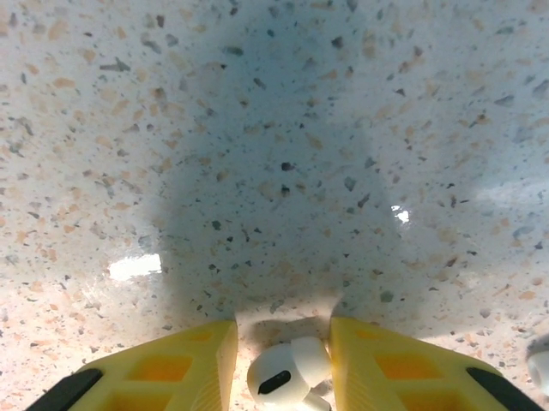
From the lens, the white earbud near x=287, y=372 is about 8.4 centimeters away.
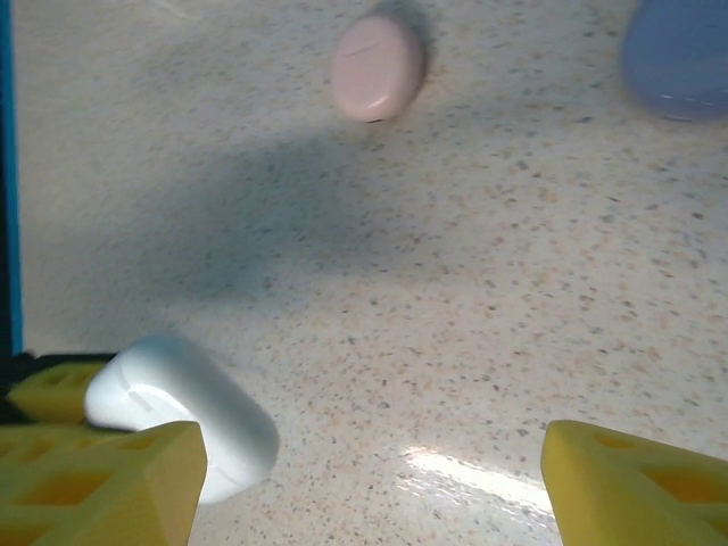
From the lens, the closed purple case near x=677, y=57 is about 13.7 centimeters away.
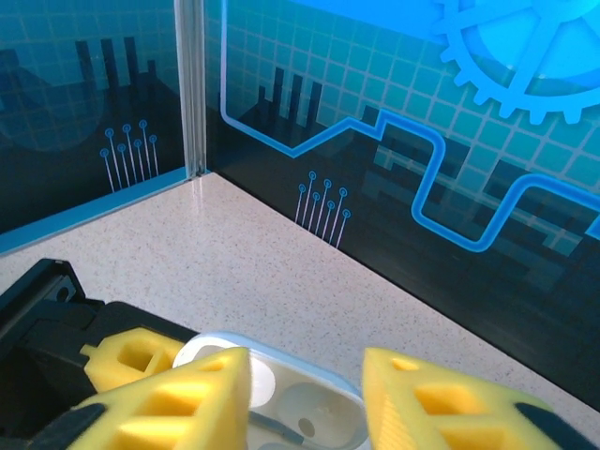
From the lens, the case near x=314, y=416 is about 10.4 centimeters away.
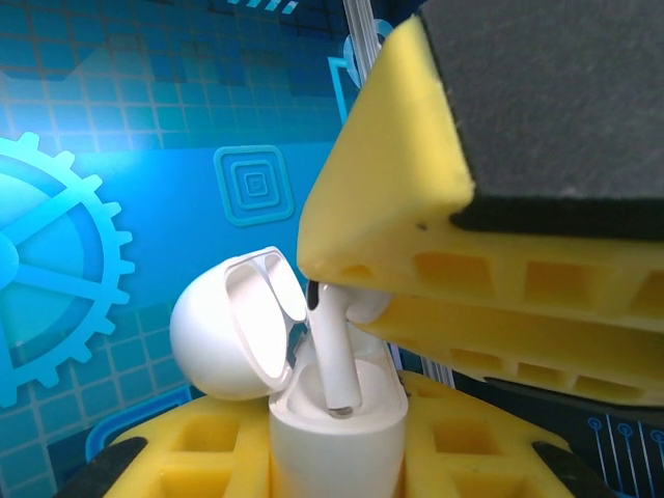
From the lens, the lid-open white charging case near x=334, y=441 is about 5.1 centimeters away.
